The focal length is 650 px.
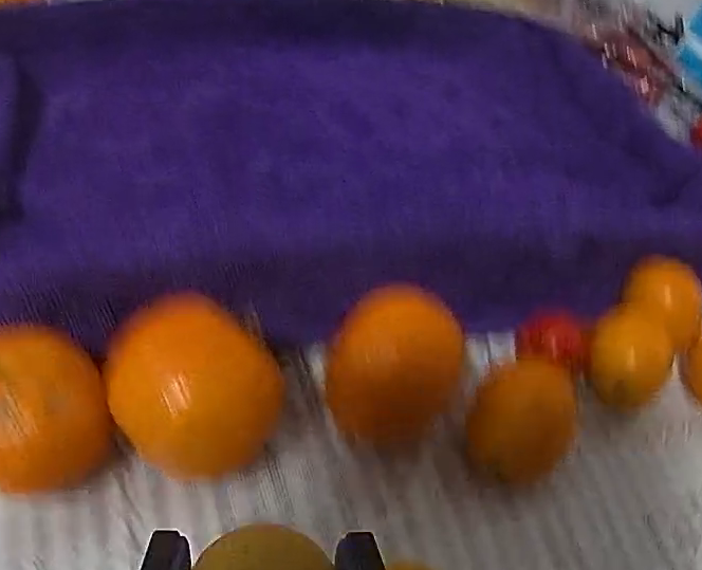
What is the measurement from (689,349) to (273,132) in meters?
0.190

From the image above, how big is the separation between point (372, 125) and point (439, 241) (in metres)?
0.121

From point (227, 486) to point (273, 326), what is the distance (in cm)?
4.8

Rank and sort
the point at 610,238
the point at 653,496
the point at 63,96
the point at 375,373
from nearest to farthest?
the point at 375,373
the point at 653,496
the point at 610,238
the point at 63,96

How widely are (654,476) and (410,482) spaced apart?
0.089m

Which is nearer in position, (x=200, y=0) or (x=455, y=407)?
(x=455, y=407)

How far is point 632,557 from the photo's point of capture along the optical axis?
0.172m

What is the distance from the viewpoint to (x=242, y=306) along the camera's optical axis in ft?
0.581

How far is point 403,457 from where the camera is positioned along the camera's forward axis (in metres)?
0.180

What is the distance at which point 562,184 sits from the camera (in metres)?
0.293

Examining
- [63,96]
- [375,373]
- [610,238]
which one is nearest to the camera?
[375,373]

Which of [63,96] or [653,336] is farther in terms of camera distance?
[63,96]

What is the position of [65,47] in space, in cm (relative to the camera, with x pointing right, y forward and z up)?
(-13.5, 28.5, 12.3)

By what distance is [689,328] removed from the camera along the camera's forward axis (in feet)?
0.719

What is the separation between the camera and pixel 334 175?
0.262 metres

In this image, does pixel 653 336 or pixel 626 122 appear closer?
pixel 653 336

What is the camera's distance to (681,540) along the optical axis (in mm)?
179

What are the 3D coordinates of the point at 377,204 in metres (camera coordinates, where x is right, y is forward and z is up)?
(0.011, 0.253, 0.031)

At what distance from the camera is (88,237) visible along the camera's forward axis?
20.9 centimetres

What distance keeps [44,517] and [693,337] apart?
224 mm

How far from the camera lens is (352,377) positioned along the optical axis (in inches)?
6.43

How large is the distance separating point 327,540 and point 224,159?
0.520 feet

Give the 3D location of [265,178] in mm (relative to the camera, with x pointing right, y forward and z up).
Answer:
(-32, 251, 42)
